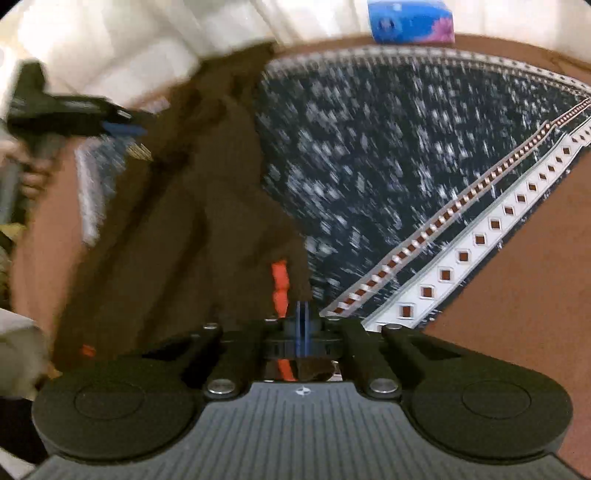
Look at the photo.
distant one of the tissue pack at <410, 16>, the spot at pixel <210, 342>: tissue pack at <410, 16>
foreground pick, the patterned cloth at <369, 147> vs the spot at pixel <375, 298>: spot at pixel <375, 298>
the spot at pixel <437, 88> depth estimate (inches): 9.9
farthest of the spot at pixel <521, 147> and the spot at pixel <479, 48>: spot at pixel <479, 48>
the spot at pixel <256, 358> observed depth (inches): 2.9
